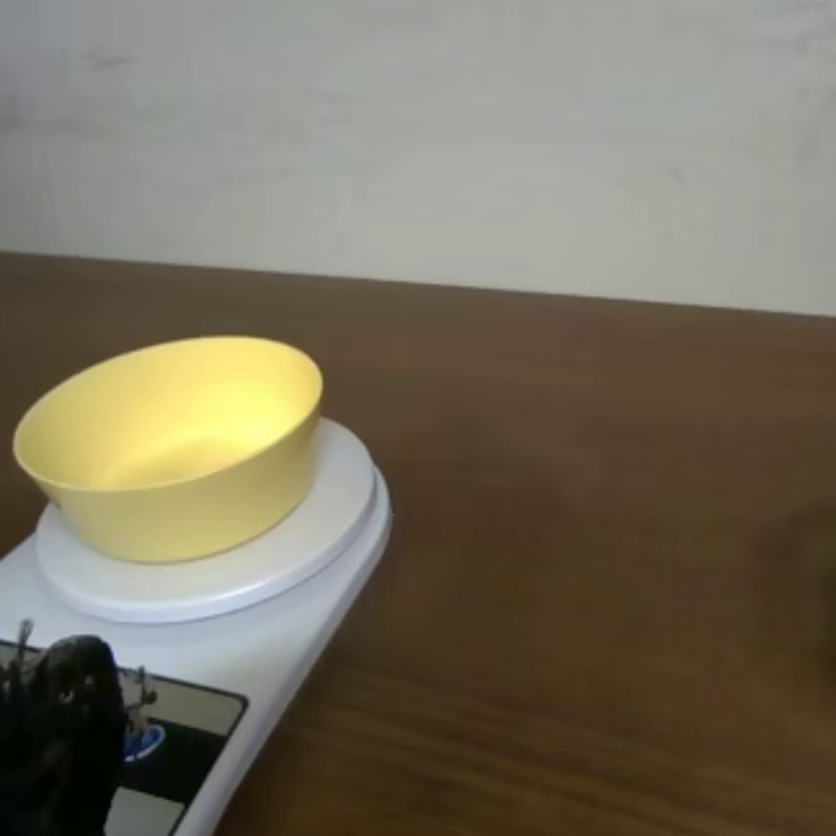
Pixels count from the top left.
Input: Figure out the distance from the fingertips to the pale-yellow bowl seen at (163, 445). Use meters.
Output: 0.339
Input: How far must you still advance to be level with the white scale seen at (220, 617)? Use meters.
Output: 0.180
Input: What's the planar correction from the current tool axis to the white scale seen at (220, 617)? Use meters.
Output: left 0.118, down 0.143
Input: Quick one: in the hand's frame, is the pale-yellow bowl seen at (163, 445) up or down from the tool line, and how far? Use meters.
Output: down 0.116
